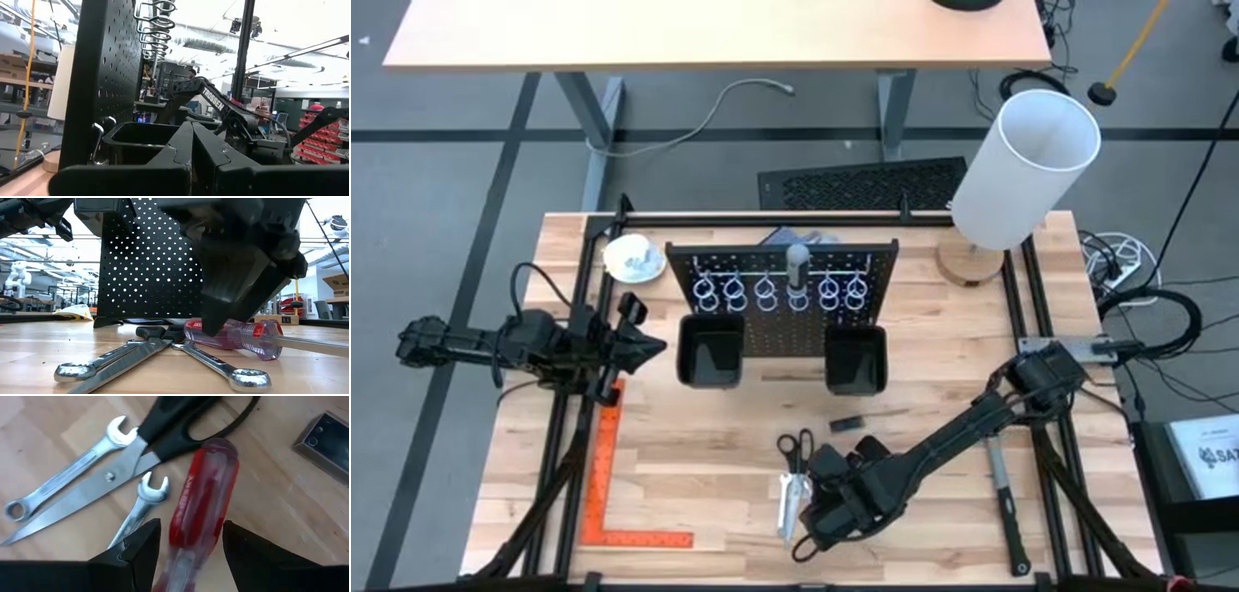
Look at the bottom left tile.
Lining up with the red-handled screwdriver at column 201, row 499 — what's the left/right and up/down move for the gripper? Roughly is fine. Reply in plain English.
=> Before approaching the red-handled screwdriver at column 201, row 499, the arm must first move 0 centimetres to the right and 2 centimetres up.
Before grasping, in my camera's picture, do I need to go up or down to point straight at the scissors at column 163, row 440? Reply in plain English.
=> To be aimed dead at the scissors at column 163, row 440, I should move in my camera view up.
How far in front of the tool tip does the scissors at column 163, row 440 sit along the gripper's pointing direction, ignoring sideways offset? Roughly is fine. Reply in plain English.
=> Along the gripper's pointing direction, the scissors at column 163, row 440 lie ahead of the fingertips by 3 centimetres.
